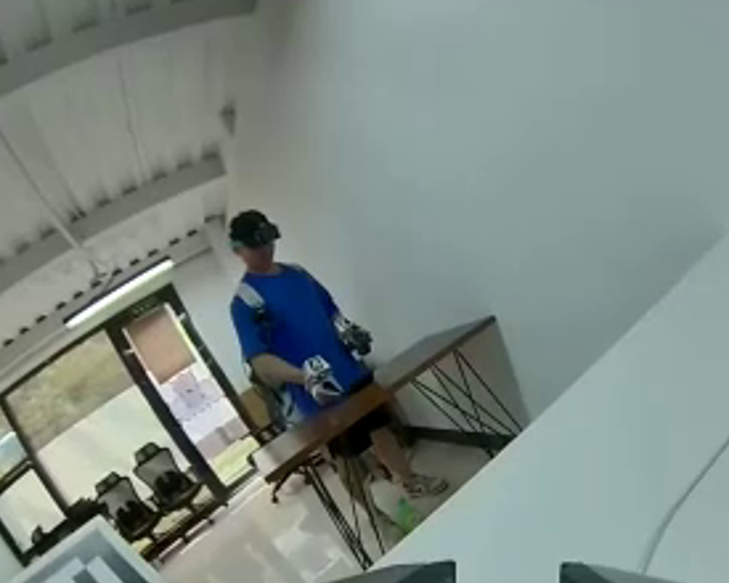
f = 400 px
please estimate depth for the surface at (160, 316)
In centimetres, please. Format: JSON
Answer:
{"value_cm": 501.3}
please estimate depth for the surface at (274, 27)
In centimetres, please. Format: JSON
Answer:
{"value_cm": 198.4}
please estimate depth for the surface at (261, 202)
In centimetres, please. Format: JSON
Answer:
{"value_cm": 323.1}
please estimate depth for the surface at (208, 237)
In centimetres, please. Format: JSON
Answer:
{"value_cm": 498.6}
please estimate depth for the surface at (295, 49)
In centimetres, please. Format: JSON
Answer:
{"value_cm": 188.4}
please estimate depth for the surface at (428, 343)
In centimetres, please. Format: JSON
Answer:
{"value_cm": 171.1}
